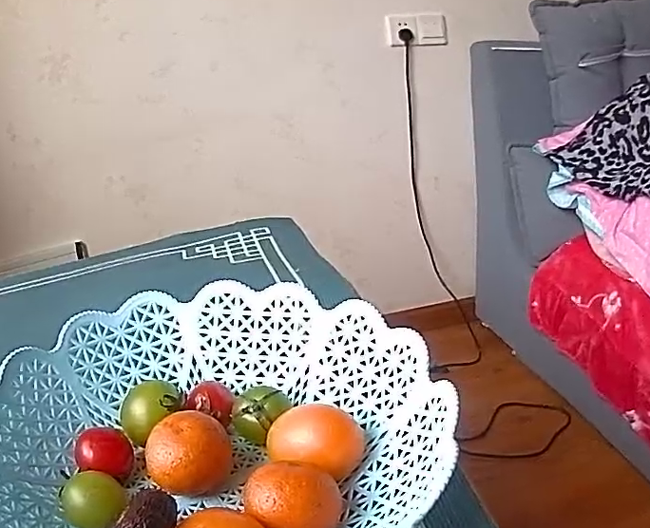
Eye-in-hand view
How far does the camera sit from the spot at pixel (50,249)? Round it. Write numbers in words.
One hundred thirty-nine centimetres
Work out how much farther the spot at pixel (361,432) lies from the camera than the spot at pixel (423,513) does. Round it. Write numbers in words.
Seven centimetres
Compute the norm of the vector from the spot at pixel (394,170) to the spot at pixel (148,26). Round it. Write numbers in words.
Seventy-five centimetres
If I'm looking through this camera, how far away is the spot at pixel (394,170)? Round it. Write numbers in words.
One hundred sixty-two centimetres
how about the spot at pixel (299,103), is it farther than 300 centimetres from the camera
No
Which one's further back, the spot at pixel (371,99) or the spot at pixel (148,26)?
The spot at pixel (371,99)
